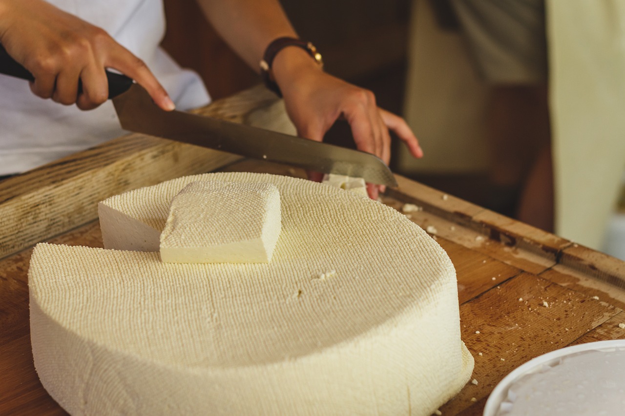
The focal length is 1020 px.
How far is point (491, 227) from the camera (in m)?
0.952
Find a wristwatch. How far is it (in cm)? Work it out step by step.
Position in the image: (277, 49)
Edge pixels: (260, 74), (310, 42)
Apparent size = sqrt((310 - 260)^2 + (74 - 42)^2) = 59 px
Actual size ≈ 6.3 cm
Depth = focal length * actual size / apparent size = 1020 * 6.3 / 59 = 108.9 cm
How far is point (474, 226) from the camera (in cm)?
96.1
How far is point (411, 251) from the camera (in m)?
0.784
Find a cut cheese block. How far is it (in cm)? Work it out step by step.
Position in the image: (222, 223)
Edge pixels: (161, 234), (279, 213)
Apparent size = sqrt((279 - 161)^2 + (234 - 213)^2) = 120 px
Actual size ≈ 9.1 cm
Depth = focal length * actual size / apparent size = 1020 * 9.1 / 120 = 77.3 cm
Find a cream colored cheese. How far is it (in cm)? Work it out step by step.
Position in the image: (254, 316)
Edge pixels: (31, 320), (457, 310)
Apparent size = sqrt((457 - 31)^2 + (320 - 310)^2) = 426 px
Actual size ≈ 30.4 cm
Depth = focal length * actual size / apparent size = 1020 * 30.4 / 426 = 72.8 cm
